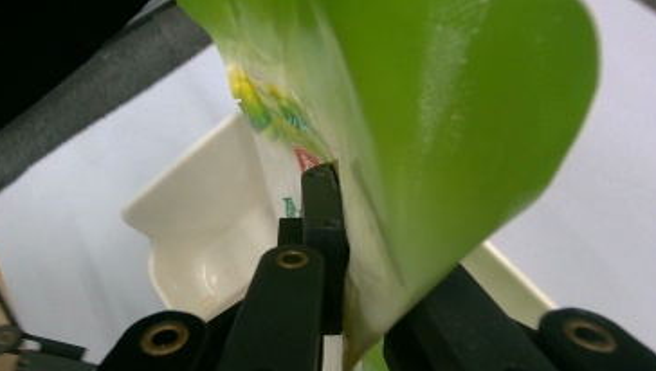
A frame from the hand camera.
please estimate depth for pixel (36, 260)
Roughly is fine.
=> Depth: 0.30 m.
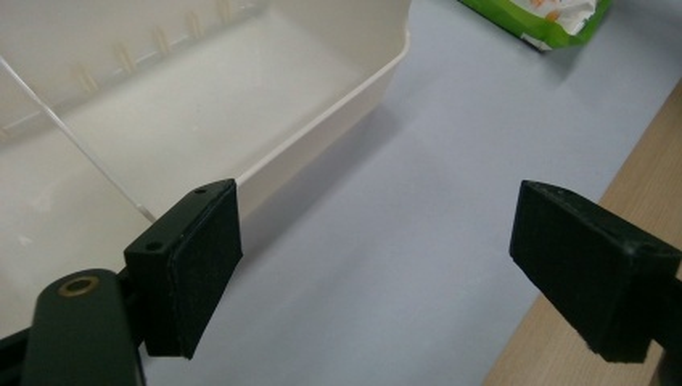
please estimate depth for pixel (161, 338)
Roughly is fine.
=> Depth: 0.07 m.
